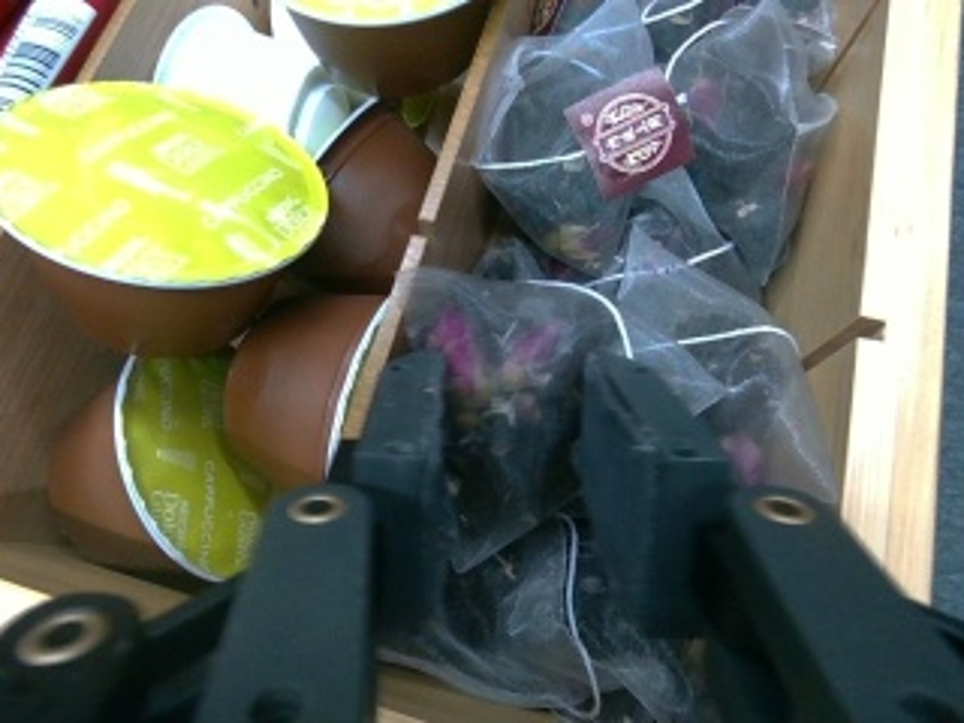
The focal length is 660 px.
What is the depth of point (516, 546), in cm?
11.5
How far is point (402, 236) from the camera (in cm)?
13.4
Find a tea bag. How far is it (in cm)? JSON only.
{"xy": [757, 112], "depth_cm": 12.3}
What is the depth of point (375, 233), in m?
0.134
